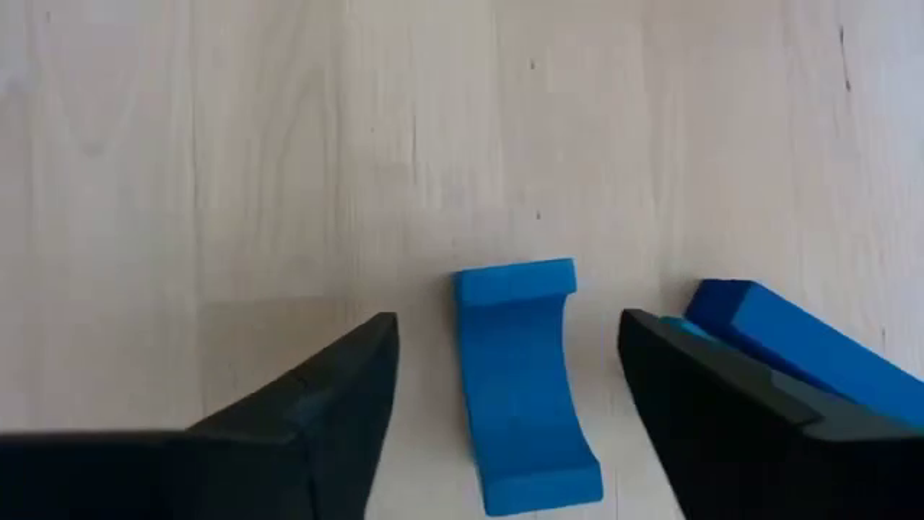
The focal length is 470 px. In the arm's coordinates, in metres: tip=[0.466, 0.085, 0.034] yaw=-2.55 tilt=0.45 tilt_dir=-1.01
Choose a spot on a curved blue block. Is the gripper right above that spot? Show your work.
Curved blue block: at (523, 382)
Where the gripper would land: (495, 333)
Error right in the image: about 0.008 m
Error up in the image: about -0.014 m
Image right, in the arm's axes = (cos(yaw), sin(yaw)) = (cos(-2.55), sin(-2.55)) = (-0.830, -0.558)
Image up, in the arm's axes = (-sin(yaw), cos(yaw)) = (0.558, -0.830)
Move = error right * image right + error up * image up = 0.008 * (-0.830, -0.558) + (-0.014) * (0.558, -0.830) = (-0.014, 0.007) m
Target = tip + move = (0.466, 0.085) + (-0.014, 0.007) = (0.452, 0.092) m
Length of the move = sqrt((-0.014)^2 + 0.007^2) = 0.016 m
Lined up (within 0.02 m)? 0.016 < 0.02, so yes
